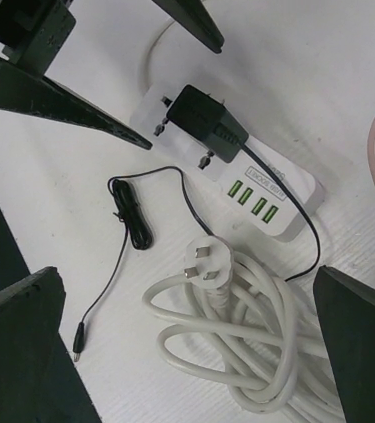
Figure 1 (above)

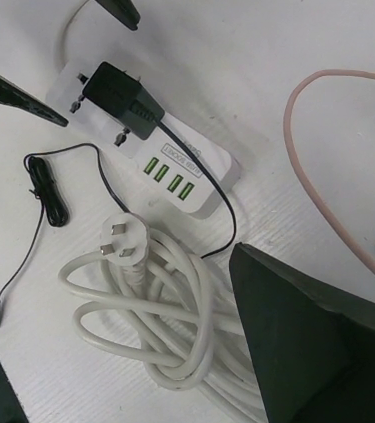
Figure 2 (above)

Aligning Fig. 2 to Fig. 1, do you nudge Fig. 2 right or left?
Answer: Right
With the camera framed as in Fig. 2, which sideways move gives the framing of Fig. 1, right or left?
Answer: Left
